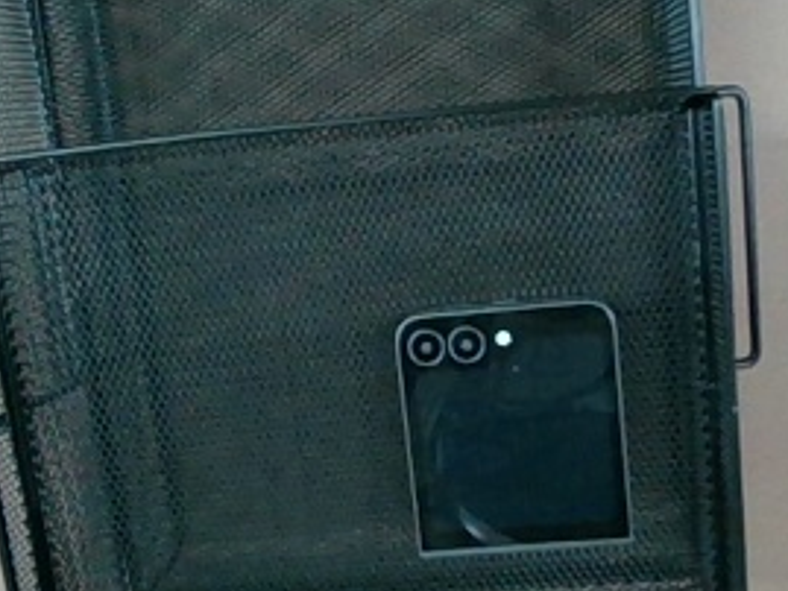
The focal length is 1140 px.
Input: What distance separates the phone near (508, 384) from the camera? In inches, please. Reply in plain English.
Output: The phone near (508, 384) lies at roughly 14.6 in from the camera.
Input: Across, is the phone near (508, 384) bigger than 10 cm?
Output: no
